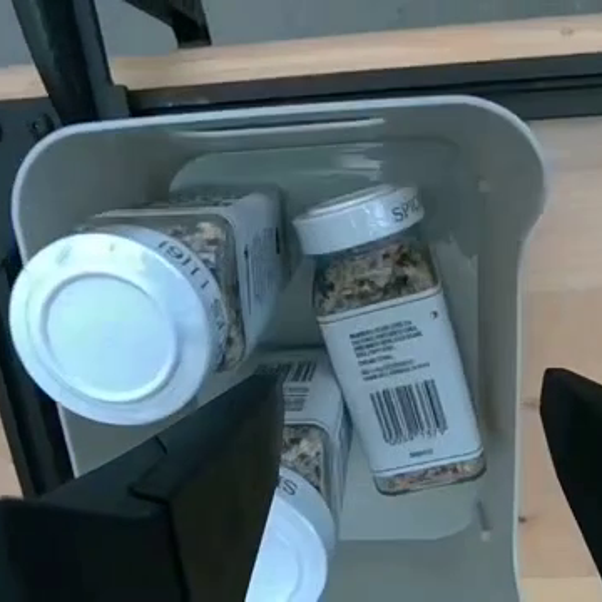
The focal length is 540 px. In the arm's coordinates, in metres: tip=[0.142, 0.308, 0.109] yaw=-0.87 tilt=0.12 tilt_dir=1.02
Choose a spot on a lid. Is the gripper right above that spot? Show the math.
Lid: pixel (358, 218)
Where the gripper would land: (401, 320)
Error right in the picture: about -0.013 m
Error up in the picture: about 0.032 m
Picture right, in the arm's axes = (cos(yaw), sin(yaw)) = (cos(-0.87), sin(-0.87)) = (0.645, -0.764)
Picture up, in the arm's axes = (-sin(yaw), cos(yaw)) = (0.764, 0.645)
Move = error right * picture right + error up * picture up = -0.013 * (0.645, -0.764) + 0.032 * (0.764, 0.645) = (0.016, 0.031) m
Target = tip + move = (0.142, 0.308) + (0.016, 0.031) = (0.158, 0.339) m
Distance to move = sqrt(0.016^2 + 0.031^2) = 0.035 m
Lined up (within 0.02 m)? 0.035 >= 0.02, so no
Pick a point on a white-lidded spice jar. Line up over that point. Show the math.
White-lidded spice jar: pixel (146, 295)
Where the gripper would land: (401, 320)
Error right in the picture: about -0.054 m
Error up in the picture: about 0.021 m
Picture right, in the arm's axes = (cos(yaw), sin(yaw)) = (cos(-0.87), sin(-0.87)) = (0.645, -0.764)
Picture up, in the arm's axes = (-sin(yaw), cos(yaw)) = (0.764, 0.645)
Move = error right * picture right + error up * picture up = -0.054 * (0.645, -0.764) + 0.021 * (0.764, 0.645) = (-0.019, 0.055) m
Target = tip + move = (0.142, 0.308) + (-0.019, 0.055) = (0.123, 0.363) m
Distance to move = sqrt((-0.019)^2 + 0.055^2) = 0.058 m
Lined up before the move (within 0.02 m)? 0.058 >= 0.02, so no
